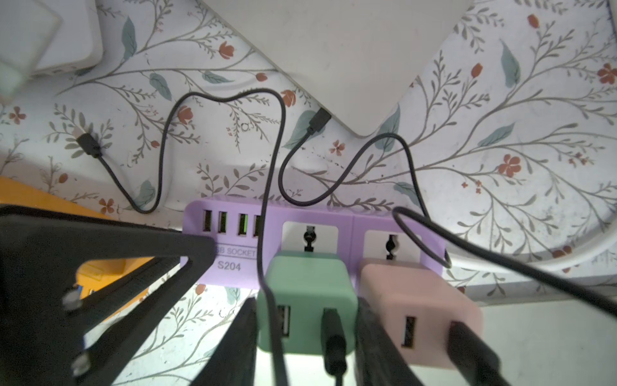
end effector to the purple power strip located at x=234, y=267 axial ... 0.04 meters
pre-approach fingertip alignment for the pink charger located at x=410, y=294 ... right 0.04 meters / up 0.01 meters
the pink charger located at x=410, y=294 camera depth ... 0.09 meters
